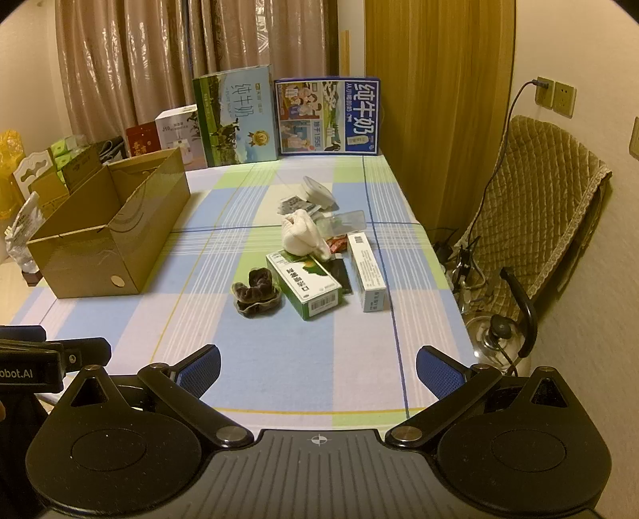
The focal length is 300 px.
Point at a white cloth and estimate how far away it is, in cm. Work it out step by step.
Location: (300, 235)
Edges: (285, 249), (318, 230)
Apparent size = √((318 - 285)² + (249 - 230)²) = 38 px
Physical size ≈ 5.2 cm
Distance = focal length · physical size / apparent size = 300 · 5.2 / 38 = 41.1 cm
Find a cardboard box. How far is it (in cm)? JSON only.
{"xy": [103, 240], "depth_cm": 33.6}
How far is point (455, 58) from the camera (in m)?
0.65
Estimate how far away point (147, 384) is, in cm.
7.3
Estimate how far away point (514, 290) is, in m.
0.42
